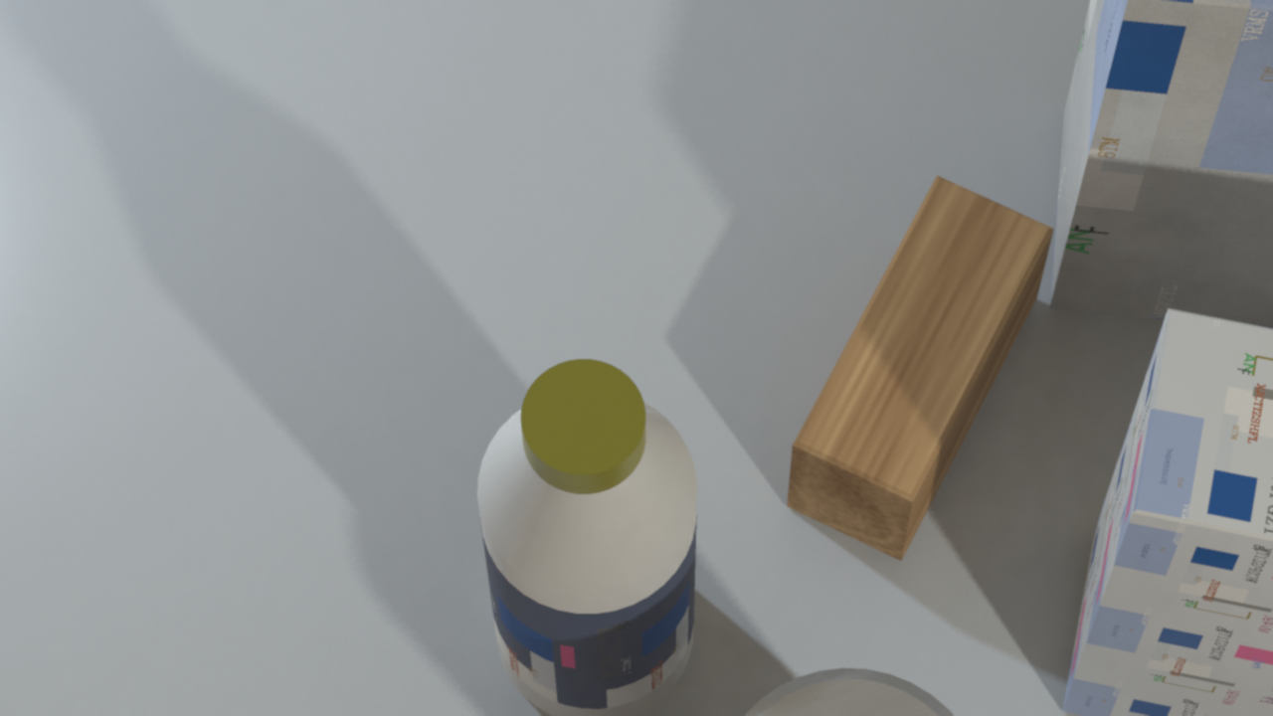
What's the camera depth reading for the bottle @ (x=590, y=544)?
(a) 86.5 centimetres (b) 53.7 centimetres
a
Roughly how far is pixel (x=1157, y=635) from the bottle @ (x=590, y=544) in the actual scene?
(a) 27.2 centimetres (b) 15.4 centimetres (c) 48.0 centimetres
b
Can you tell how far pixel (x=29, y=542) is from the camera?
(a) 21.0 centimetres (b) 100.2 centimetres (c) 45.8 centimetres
b
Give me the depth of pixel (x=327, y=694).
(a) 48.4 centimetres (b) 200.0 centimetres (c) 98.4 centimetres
c
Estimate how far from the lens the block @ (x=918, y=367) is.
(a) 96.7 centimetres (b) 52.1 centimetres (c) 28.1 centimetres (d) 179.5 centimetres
a
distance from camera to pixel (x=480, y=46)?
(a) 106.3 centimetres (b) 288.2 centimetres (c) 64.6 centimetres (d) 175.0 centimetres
a
